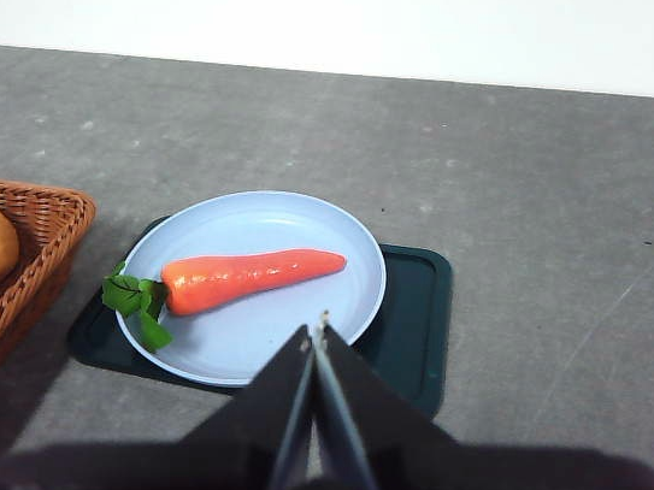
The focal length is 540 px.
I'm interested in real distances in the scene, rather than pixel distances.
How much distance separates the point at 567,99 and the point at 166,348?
0.55 m

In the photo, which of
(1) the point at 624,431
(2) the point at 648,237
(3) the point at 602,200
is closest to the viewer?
(1) the point at 624,431

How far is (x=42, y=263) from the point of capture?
37.0 centimetres

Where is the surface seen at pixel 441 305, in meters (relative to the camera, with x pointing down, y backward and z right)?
(0.045, -0.411, 0.086)

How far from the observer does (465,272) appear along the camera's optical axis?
44.6 cm

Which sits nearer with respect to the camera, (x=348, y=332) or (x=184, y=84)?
(x=348, y=332)

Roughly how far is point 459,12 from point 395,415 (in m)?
0.66

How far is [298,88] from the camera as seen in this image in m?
0.70

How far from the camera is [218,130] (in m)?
0.63

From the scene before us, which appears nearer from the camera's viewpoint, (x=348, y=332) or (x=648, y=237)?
(x=348, y=332)

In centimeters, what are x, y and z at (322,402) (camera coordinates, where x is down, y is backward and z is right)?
(3.2, -11.1, -0.1)

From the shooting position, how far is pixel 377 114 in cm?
64.8

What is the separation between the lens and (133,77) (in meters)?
0.74

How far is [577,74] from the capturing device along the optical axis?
0.67 metres

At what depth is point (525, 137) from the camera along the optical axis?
23.60 inches

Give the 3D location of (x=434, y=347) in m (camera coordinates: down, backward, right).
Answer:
(0.071, -0.382, 0.075)

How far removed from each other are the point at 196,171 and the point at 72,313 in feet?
0.67

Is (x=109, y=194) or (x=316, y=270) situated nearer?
(x=316, y=270)

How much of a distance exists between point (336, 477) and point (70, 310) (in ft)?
1.25

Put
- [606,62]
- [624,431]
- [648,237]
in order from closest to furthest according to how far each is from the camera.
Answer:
[624,431]
[648,237]
[606,62]

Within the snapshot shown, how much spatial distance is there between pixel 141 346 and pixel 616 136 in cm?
52.9

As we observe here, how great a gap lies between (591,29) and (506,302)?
39.8cm

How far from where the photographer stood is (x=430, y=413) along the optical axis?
0.35 metres
